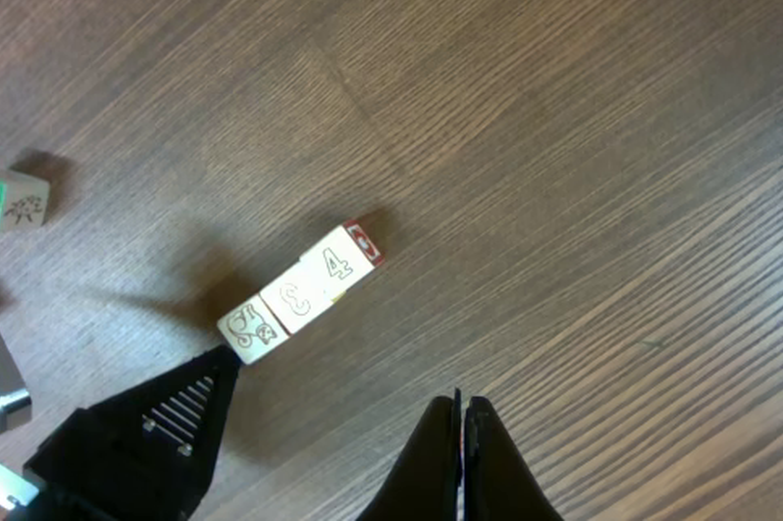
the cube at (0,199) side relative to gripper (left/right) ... left
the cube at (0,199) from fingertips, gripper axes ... left: 0.255 m, down: 0.033 m, forward: 0.193 m
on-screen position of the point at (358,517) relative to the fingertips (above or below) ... below
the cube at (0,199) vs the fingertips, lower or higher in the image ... higher
